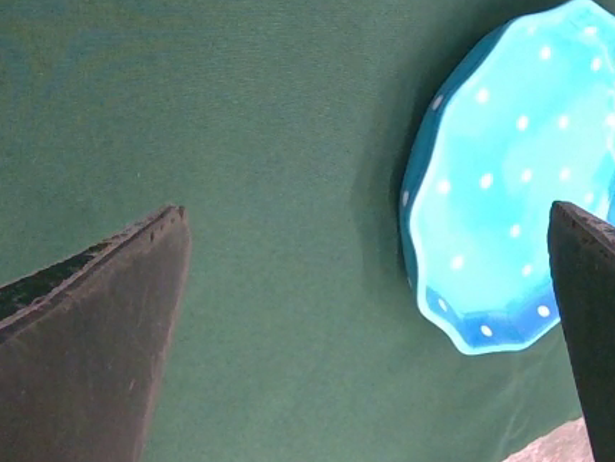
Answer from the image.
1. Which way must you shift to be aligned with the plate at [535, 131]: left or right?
right
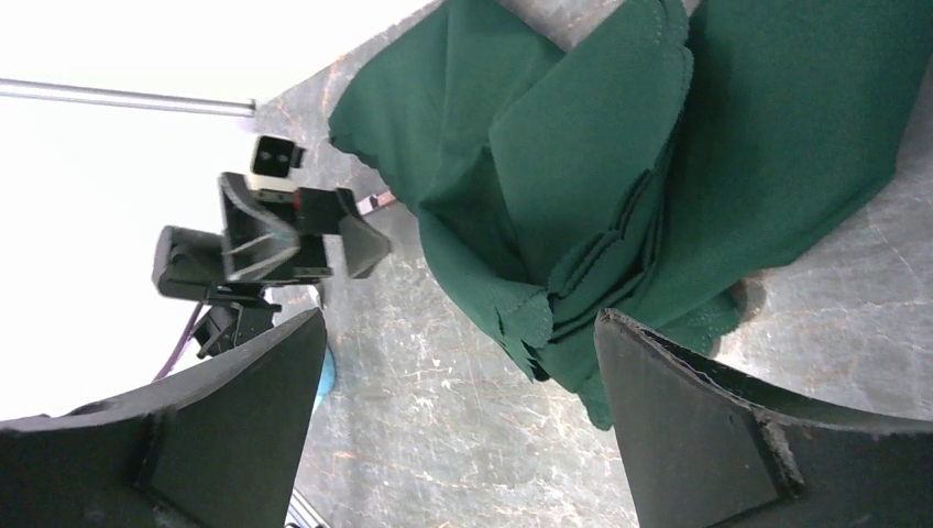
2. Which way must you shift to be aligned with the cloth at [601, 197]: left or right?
right
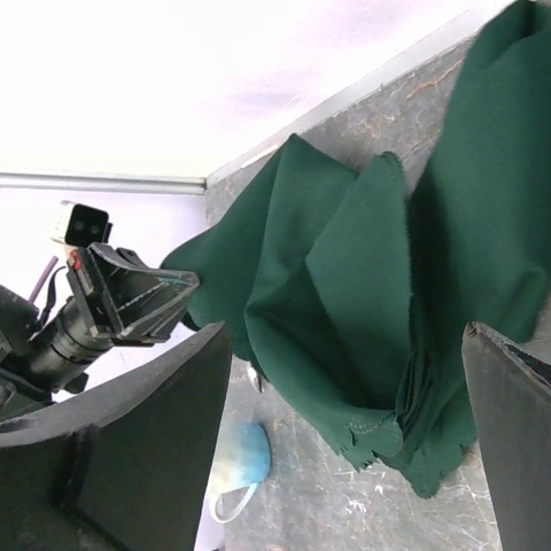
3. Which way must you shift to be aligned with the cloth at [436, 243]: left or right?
right
